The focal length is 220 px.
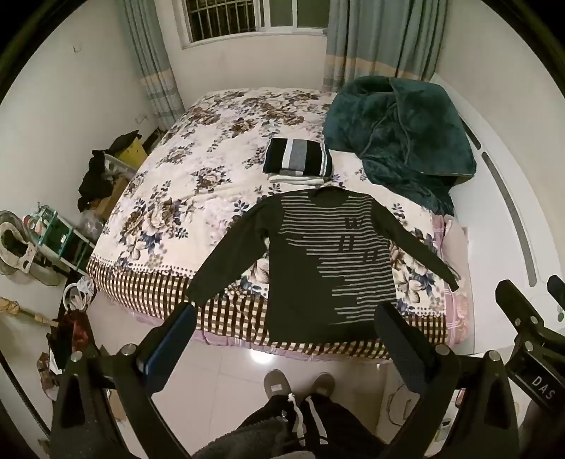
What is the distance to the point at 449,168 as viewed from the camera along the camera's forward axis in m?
0.798

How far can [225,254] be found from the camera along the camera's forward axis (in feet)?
2.500

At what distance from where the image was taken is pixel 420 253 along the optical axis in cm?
76.0

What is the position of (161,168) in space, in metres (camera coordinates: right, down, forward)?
(-0.712, -0.399, 1.035)

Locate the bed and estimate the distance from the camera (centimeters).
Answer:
(169, 198), 91.5 centimeters

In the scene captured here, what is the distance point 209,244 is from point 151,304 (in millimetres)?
339

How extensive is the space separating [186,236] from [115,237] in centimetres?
43.3

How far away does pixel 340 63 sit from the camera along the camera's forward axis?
1247 mm

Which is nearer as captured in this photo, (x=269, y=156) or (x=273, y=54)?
(x=269, y=156)

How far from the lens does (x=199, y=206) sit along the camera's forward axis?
87.8 centimetres

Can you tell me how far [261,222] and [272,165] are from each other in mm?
252

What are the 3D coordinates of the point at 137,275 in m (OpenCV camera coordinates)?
(-0.608, 0.147, 0.723)

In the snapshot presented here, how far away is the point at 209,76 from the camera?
1.613 meters

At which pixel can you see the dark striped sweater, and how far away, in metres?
(318, 261), 0.754 metres

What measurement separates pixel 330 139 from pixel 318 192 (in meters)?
0.365

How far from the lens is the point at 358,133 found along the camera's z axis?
0.959 meters

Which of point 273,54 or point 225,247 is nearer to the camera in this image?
point 225,247

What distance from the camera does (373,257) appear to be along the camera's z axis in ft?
2.479

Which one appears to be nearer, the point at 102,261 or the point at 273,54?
the point at 102,261
